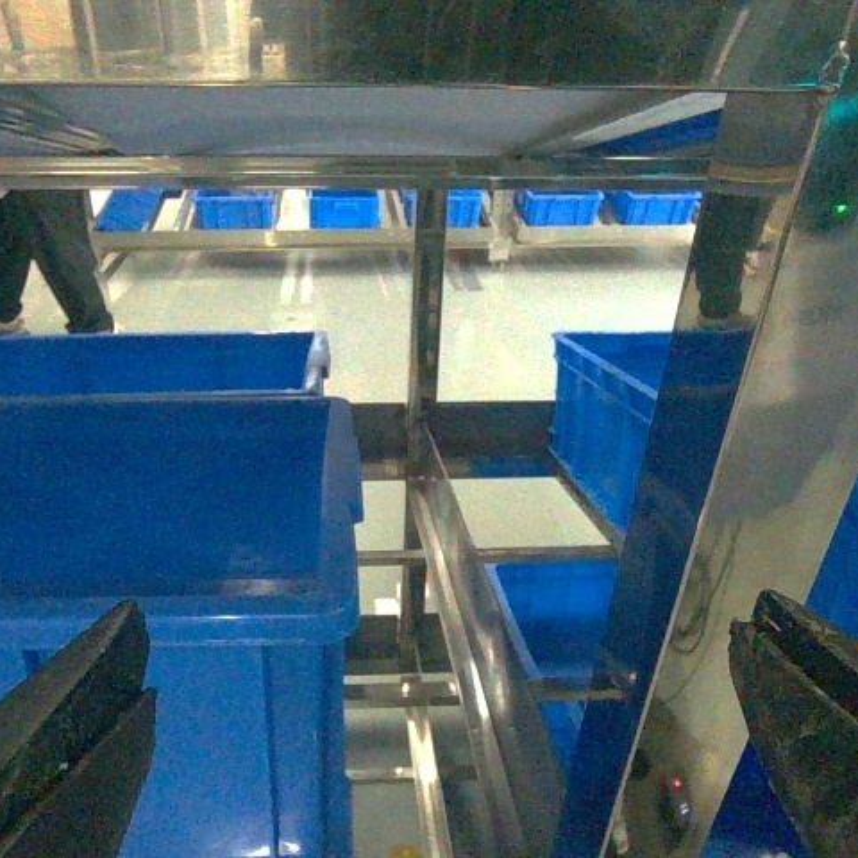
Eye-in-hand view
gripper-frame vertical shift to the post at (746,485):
3 centimetres down
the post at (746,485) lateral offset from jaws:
8 centimetres to the right
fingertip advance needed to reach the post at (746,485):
7 centimetres
